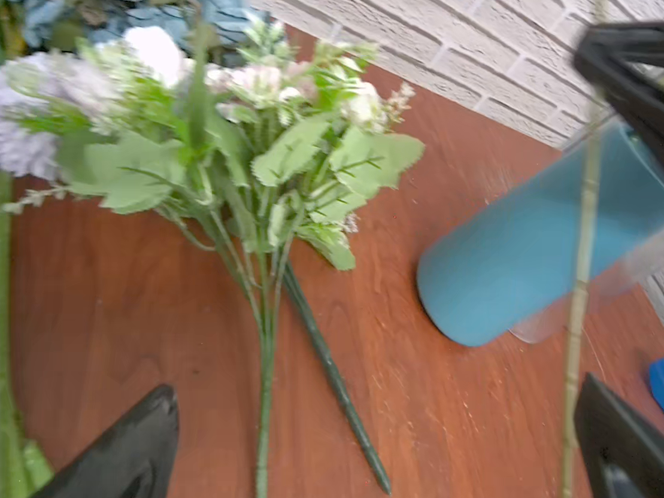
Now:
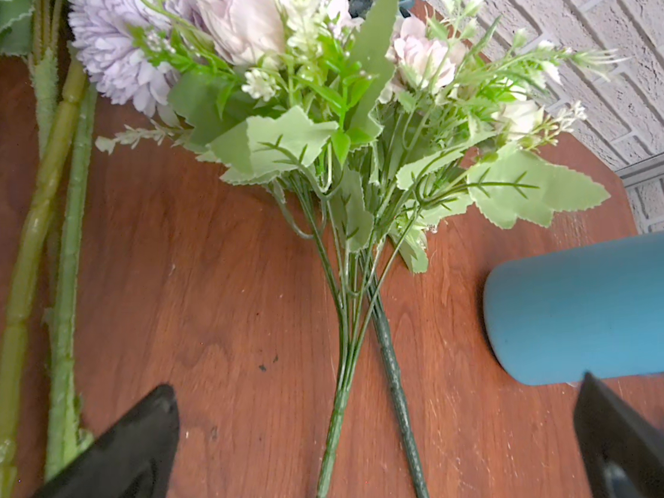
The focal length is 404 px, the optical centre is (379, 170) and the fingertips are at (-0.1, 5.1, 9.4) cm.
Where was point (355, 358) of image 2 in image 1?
[274, 341]
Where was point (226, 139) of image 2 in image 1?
[96, 174]
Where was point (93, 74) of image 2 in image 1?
out of view
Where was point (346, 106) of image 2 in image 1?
[184, 127]
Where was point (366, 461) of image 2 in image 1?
[310, 436]
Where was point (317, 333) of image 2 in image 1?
[244, 333]
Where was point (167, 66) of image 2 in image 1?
[49, 134]
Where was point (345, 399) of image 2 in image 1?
[274, 381]
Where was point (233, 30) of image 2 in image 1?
[88, 94]
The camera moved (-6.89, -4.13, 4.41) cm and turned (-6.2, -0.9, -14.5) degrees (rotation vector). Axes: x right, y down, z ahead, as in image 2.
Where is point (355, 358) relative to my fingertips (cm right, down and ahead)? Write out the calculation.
Same point in image 1: (274, 341)
Lens distortion: small
Without the rotation = (274, 341) rotated by (6.2, 0.9, 14.5) degrees = (252, 262)
Shift in x = 252 − 355 = -103 px
Pixels from centre = 252 − 379 = -127 px
Depth = (focal length × move right − pixels from centre × move ahead) ÷ shift = (404 × (-6.89) − (-127) × 4.41) ÷ (-103) = (-2783.56 − (-560.07)) ÷ (-103) = -2223.49 ÷ (-103) = 21.6 cm
Right of the camera ≈ -1.3 cm
Down from the camera ≈ 9.4 cm
From the fingertips = (right, down, depth) − fingertips = (-1.3, 9.4, 21.6) − (-0.1, 5.1, 9.4) = (-1.2, 4.3, 12.2) cm
If I closed now, would that point be between the fingertips? no
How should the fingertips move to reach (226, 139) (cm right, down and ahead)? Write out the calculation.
Same point in image 1: (96, 174)
Lens distortion: small
Without the rotation = (96, 174) rotated by (6.2, 0.9, 14.5) degrees = (115, 60)
Shift in x = 115 − 226 = -111 px
Pixels from centre = 115 − 379 = -264 px
Depth = (focal length × move right − pixels from centre × move ahead) ÷ shift = (404 × (-6.89) − (-264) × 4.41) ÷ (-111) = (-2783.56 − (-1164.24)) ÷ (-111) = -1619.32 ÷ (-111) = 14.6 cm
Right of the camera = (x − centre x) × depth ÷ focal length = (226 − 379) × 14.6 ÷ 404 = -5.5 cm
Down from the camera = (y − centre y) × depth ÷ focal length = (139 − 170) × 14.6 ÷ 404 = -1.1 cm
From the fingertips = (right, down, depth) − fingertips = (-5.5, -1.1, 14.6) − (-0.1, 5.1, 9.4) = (-5.4, -6.2, 5.2) cm
If I closed now, would that point be between the fingertips? no
